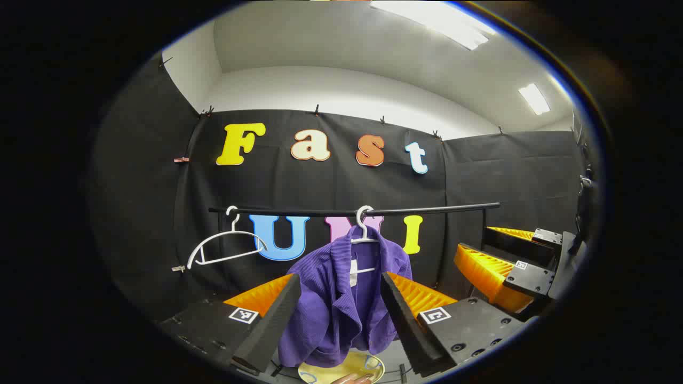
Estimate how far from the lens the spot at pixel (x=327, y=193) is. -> Approximately 95.0 centimeters.
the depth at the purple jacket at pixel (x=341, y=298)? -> Roughly 30.9 centimeters.
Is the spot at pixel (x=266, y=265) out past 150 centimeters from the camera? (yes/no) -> No.
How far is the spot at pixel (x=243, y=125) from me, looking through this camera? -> 91.9 centimeters from the camera.
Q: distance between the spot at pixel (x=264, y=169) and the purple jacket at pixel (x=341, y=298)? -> Just about 85.0 centimeters.
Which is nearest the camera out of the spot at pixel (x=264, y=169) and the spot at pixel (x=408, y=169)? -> The spot at pixel (x=264, y=169) is nearer the lens.
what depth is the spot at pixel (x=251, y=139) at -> Maybe 91.3 centimeters.
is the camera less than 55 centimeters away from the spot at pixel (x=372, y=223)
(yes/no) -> No.
